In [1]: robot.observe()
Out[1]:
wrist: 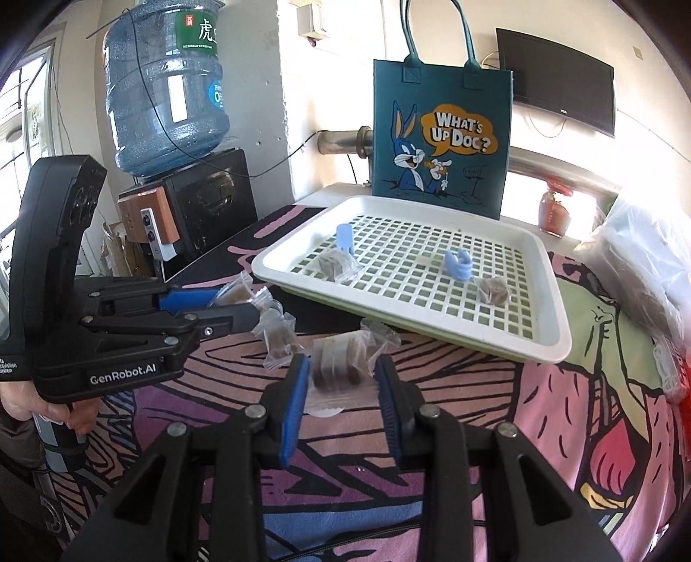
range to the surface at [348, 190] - 21.9 in.
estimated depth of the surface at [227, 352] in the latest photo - 8.3 in.
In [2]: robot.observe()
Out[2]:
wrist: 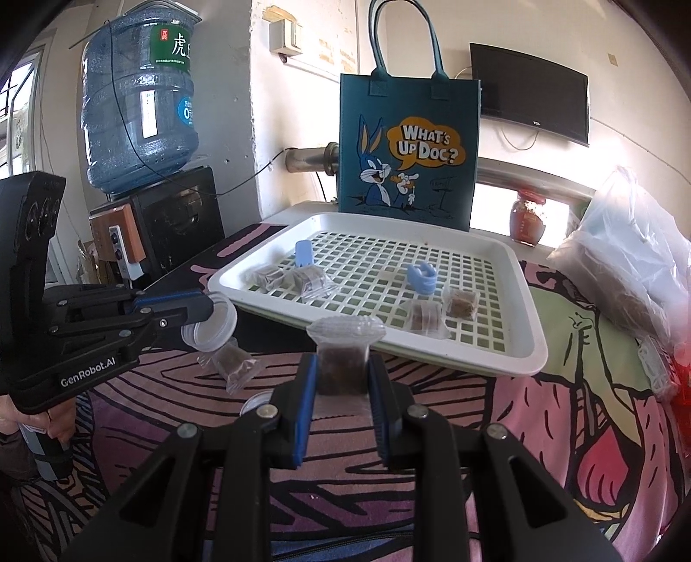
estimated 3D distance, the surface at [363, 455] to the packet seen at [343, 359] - 2.9 in.
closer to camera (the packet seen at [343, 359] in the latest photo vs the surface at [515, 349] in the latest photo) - The packet seen at [343, 359] in the latest photo.
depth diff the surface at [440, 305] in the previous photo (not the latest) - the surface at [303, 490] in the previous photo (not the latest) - 4.2 in.
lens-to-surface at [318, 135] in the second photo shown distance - 25.8 in.
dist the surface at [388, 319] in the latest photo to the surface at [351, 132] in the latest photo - 14.1 in.
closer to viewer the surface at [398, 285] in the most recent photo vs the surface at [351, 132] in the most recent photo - The surface at [398, 285] in the most recent photo.
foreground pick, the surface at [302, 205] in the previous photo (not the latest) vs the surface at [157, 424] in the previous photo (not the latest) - The surface at [157, 424] in the previous photo (not the latest).
